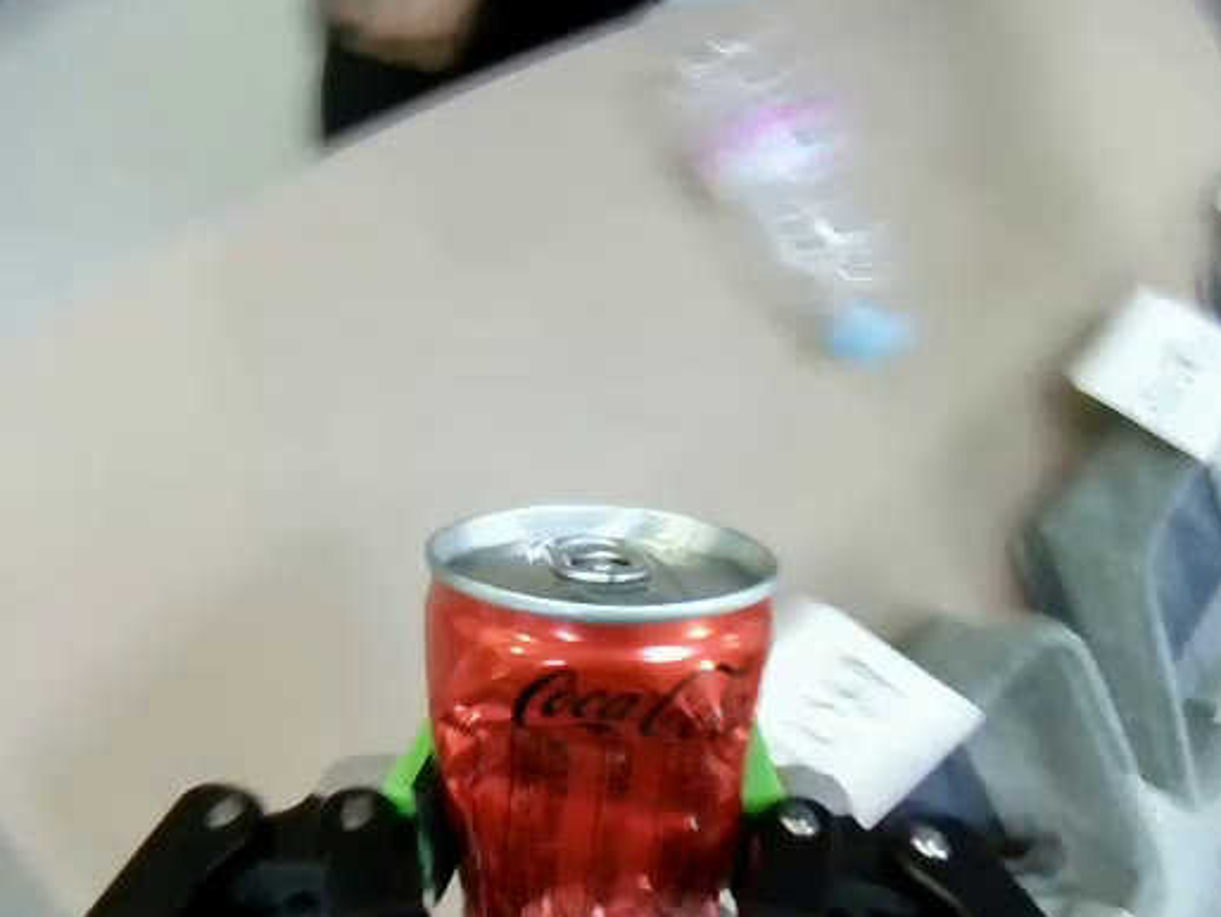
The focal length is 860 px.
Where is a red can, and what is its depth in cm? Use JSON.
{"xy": [595, 633], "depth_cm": 10.6}
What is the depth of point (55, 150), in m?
1.082
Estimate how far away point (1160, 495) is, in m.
0.372
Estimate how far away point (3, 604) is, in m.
0.304
